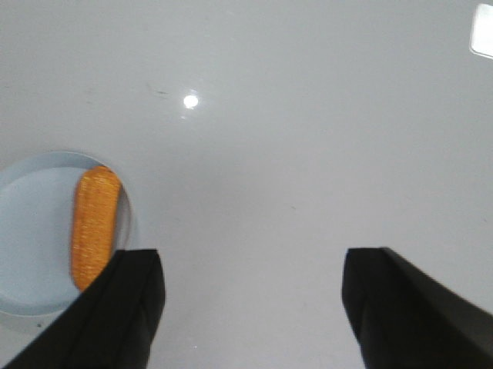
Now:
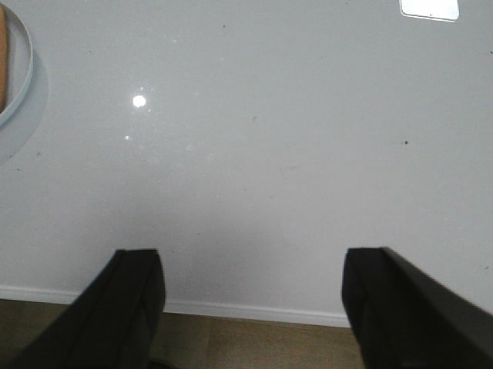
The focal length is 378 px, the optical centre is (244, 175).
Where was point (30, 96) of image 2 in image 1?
hidden
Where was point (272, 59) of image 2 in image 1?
[333, 253]
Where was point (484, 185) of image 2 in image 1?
out of view
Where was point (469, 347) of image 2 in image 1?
on the gripper
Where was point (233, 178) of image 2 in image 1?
out of view
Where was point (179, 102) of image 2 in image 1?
[247, 286]
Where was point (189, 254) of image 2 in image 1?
out of view
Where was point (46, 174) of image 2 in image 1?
hidden
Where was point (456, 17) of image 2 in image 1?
out of view
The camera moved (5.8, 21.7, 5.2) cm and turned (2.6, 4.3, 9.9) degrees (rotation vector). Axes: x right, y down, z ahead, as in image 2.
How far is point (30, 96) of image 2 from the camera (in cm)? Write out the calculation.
Match in image 1: hidden, so can't triangulate
Depth by eye ≈ 36.3 cm
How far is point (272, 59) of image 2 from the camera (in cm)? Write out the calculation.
Match in image 1: (333, 253)
Lens distortion: small
Without the rotation = (333, 253) rotated by (-2.6, -4.3, -9.9) degrees = (318, 256)
Parallax in y = 256 - 59 = 197 px
Pixels from centre = 256 - 175 = 81 px
Depth = (focal length · move down - pixels from centre · move ahead) / parallax = (378 · 21.7 - 81 · 5.2) / 197 = (8202.6 - 421.2) / 197 = 7781.4 / 197 = 39.5 cm
